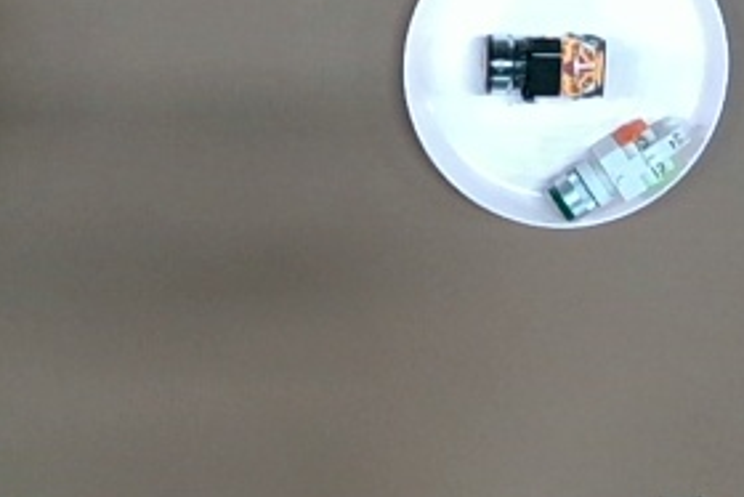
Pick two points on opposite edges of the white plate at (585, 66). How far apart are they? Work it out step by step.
True size ~ 18.3 cm
Opposite edges: (405, 66), (726, 66)
Apparent size = 726 - 405 = 321 px
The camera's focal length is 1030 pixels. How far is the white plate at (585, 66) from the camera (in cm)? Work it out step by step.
Depth = focal length * true size / apparent size = 1030 * 18.3 / 321 = 58.7 cm
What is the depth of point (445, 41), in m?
0.60
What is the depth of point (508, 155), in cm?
60.9
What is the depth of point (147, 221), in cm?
62.4
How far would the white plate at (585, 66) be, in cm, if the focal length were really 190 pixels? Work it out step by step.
Depth = focal length * true size / apparent size = 190 * 18.3 / 321 = 10.8 cm
